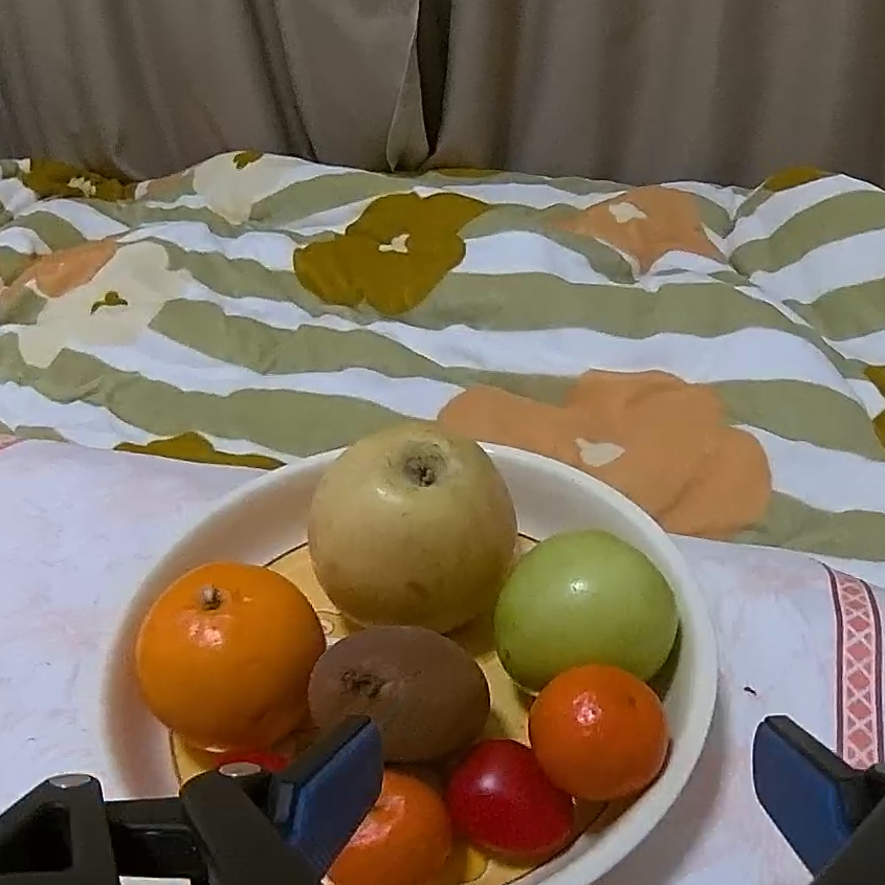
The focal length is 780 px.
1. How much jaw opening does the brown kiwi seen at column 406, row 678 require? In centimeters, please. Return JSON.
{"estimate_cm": 4.8}
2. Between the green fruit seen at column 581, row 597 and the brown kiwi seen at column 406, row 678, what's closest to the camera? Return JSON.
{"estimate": "brown kiwi"}
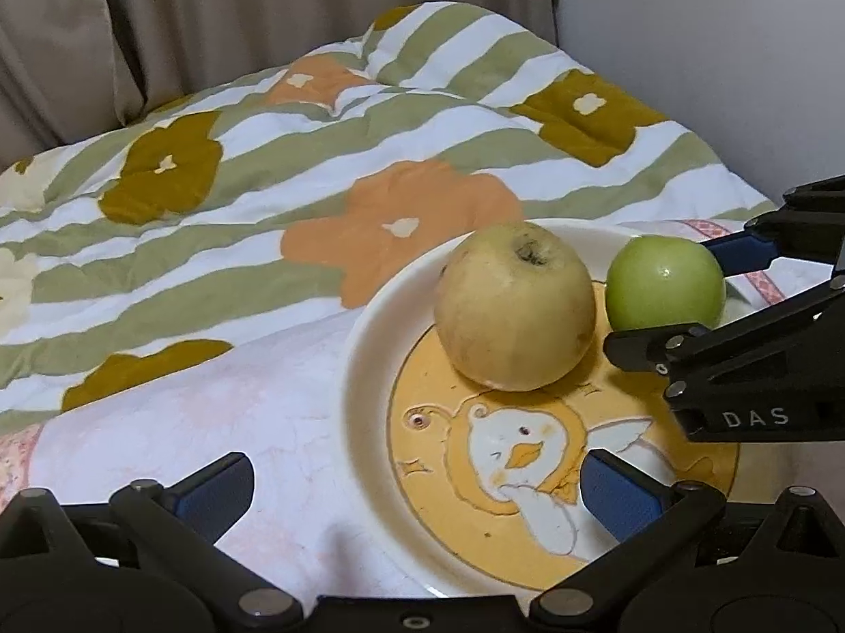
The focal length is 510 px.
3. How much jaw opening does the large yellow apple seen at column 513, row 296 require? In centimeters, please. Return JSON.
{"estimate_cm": 6.6}
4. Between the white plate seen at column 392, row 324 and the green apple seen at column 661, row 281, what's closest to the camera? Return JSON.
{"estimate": "green apple"}
